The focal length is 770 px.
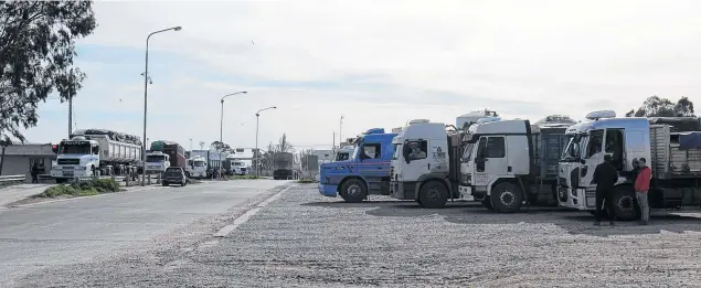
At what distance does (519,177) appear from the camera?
925 inches

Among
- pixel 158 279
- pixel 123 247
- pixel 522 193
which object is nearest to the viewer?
pixel 158 279

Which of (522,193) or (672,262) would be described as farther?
(522,193)

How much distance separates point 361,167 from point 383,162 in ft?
2.94

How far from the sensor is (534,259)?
12.0 metres

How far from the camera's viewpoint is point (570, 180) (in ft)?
67.4

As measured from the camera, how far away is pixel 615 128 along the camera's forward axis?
2003 centimetres

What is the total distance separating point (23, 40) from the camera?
50.1 metres

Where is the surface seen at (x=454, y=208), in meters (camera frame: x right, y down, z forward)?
(3.55, 2.19, 26.36)

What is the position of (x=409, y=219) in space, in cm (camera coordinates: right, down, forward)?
(161, 207, 2127)

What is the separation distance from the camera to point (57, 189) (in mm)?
36375

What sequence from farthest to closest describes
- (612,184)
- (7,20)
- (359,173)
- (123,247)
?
(7,20), (359,173), (612,184), (123,247)

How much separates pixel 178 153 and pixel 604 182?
58.8 metres

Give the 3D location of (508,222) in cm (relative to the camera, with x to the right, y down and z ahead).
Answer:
(404, 200, 1970)

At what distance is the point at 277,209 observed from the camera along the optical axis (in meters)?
26.8

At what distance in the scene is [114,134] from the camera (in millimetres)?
57156

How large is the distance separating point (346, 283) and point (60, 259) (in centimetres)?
540

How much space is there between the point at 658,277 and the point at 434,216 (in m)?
12.0

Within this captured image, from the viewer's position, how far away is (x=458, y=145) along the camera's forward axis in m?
25.8

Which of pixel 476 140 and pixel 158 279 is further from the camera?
pixel 476 140

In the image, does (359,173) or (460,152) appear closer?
(460,152)

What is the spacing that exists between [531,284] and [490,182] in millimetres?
13889

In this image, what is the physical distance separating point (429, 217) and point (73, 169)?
34022 millimetres
